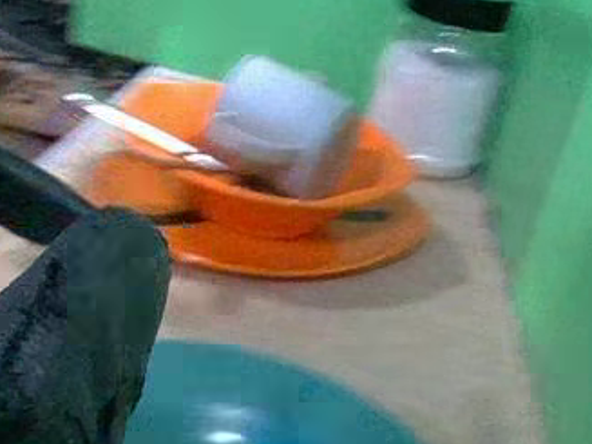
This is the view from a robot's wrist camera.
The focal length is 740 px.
Tell me how far it is between the surface at <113, 341> and the surface at <518, 372>.
1: 33 centimeters
2: 55 centimeters
1
Find the distance between the surface at <460, 386> and the surface at <232, 91>.
1: 12 centimeters
2: 7 centimeters
3: 22 centimeters
4: 4 centimeters
3
depth from camera for the surface at <232, 91>
1: 23 centimeters
2: 190 centimeters
3: 46 centimeters
4: 93 centimeters
3
The surface at <330, 319> — depth?
1: 40 centimeters
2: 25 centimeters
1
Tell me the distance from the viewpoint to the surface at <113, 341>.
1: 26 centimeters
2: 8 centimeters
3: 15 centimeters
2
What distance is the surface at <31, 214> from the camera at?
1: 13 centimeters
2: 9 centimeters
3: 19 centimeters
4: 27 centimeters
4
